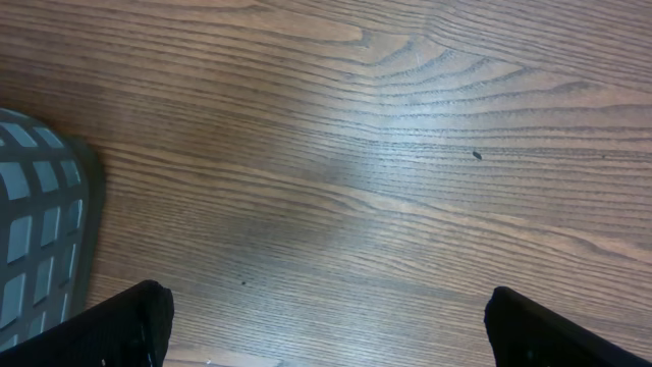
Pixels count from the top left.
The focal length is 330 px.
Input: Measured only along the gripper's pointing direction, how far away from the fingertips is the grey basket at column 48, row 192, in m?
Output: 0.091 meters from the fingertips.
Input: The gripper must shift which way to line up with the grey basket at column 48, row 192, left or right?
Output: Left.
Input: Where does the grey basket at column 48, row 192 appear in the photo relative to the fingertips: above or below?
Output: The grey basket at column 48, row 192 appears above the fingertips in the photo.
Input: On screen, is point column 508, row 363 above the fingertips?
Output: No.
